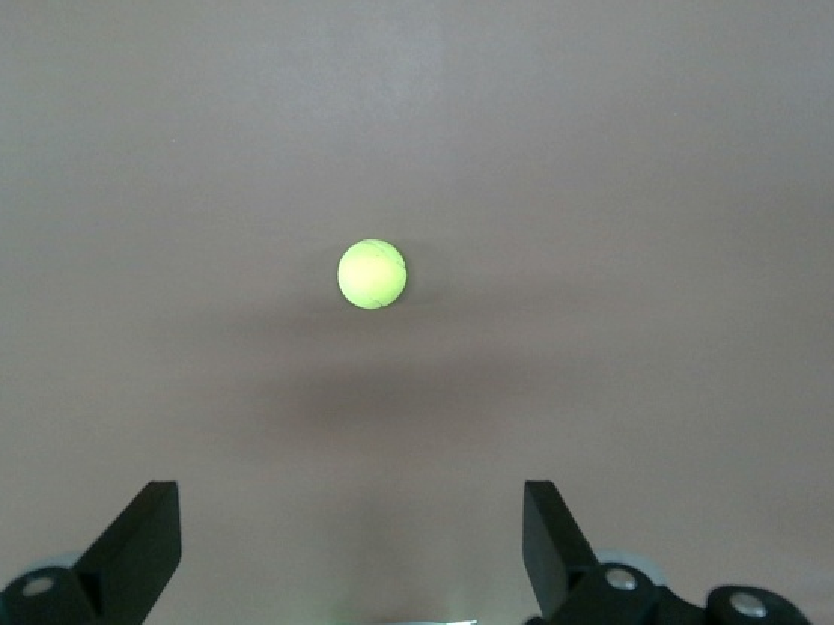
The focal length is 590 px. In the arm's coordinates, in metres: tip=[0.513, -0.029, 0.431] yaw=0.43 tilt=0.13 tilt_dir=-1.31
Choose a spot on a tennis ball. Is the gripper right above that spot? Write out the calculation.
Tennis ball: at (374, 264)
Spot straight below the gripper: (387, 246)
Error right in the picture: about -0.013 m
Error up in the picture: about -0.013 m
Picture right, in the arm's axes = (cos(yaw), sin(yaw)) = (cos(0.43), sin(0.43)) = (0.909, 0.417)
Picture up, in the arm's axes = (-sin(yaw), cos(yaw)) = (-0.417, 0.909)
Move = error right * picture right + error up * picture up = -0.013 * (0.909, 0.417) + (-0.013) * (-0.417, 0.909) = (-0.006, -0.017) m
Target = tip + move = (0.513, -0.029) + (-0.006, -0.017) = (0.507, -0.046) m
Length of the move = sqrt((-0.006)^2 + (-0.017)^2) = 0.018 m
Lined up (within 0.02 m)? 0.018 < 0.02, so yes
